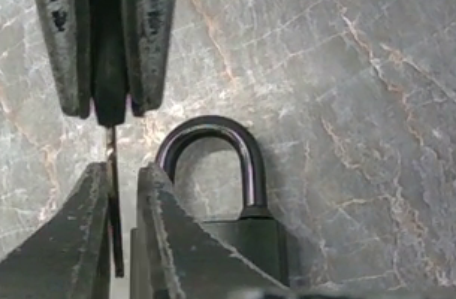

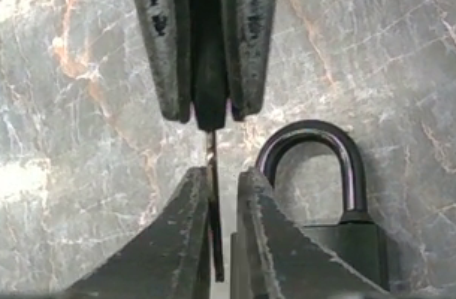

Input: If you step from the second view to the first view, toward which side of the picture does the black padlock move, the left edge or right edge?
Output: left edge
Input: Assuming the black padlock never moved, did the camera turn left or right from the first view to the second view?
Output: left
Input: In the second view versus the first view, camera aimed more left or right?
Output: left
